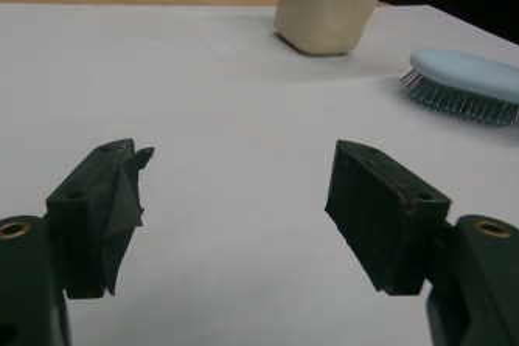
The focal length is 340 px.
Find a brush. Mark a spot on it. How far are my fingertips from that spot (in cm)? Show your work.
Where the fingertips would meet: pixel (232, 171), depth ≈ 10.8 cm
Brush: pixel (465, 84), depth ≈ 28.0 cm
Ahead = object depth − fingertip depth = 28.0 − 10.8 = 17.2 cm
Right of the fingertips ≈ 20.2 cm
Down from the fingertips ≈ -8.1 cm
Straight-line distance = √(ahead² + right² + down²) = √(17.2² + 20.2² + (-8.1)²) = 27.7 cm
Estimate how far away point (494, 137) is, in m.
0.298
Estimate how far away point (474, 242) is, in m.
0.067
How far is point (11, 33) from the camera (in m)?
0.298
